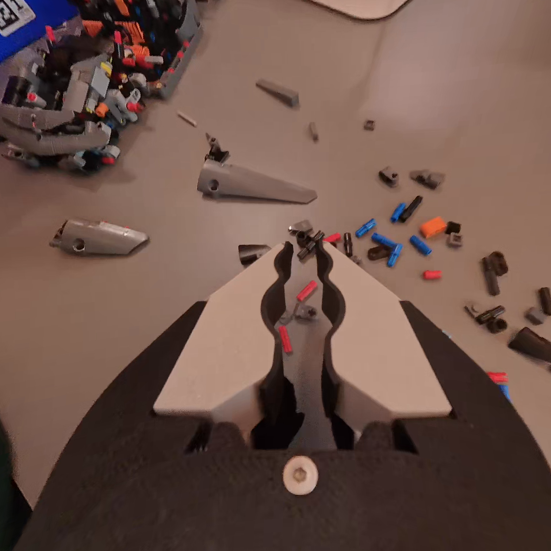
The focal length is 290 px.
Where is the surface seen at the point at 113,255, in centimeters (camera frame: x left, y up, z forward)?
(11.5, 1.5, 22.5)

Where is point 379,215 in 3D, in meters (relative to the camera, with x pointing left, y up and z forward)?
(-0.074, 0.042, 0.200)

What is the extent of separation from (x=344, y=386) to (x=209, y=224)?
178mm

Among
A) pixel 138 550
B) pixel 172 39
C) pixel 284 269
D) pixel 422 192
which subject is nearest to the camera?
pixel 138 550

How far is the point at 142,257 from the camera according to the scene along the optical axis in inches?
8.65

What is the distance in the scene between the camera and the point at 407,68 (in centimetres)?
24.8

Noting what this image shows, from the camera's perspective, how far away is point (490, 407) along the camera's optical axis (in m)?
0.060

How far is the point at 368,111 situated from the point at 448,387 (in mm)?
241

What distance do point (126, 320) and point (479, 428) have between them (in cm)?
20.0

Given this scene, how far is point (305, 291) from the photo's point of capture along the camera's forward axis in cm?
18.4

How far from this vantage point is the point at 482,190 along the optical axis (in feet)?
0.629

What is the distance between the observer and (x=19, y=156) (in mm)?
259

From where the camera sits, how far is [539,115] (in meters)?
0.206

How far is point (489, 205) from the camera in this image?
0.613 feet

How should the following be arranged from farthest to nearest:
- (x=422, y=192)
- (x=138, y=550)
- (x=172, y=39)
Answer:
(x=172, y=39)
(x=422, y=192)
(x=138, y=550)

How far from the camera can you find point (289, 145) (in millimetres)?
237

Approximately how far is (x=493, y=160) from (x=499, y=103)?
0.195 feet

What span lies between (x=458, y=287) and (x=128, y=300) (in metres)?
0.213

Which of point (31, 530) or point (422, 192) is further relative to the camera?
point (422, 192)

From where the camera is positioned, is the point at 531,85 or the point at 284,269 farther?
the point at 531,85

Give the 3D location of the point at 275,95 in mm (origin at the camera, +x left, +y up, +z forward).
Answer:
(-1, 159, 260)

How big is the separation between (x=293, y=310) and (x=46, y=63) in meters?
0.293
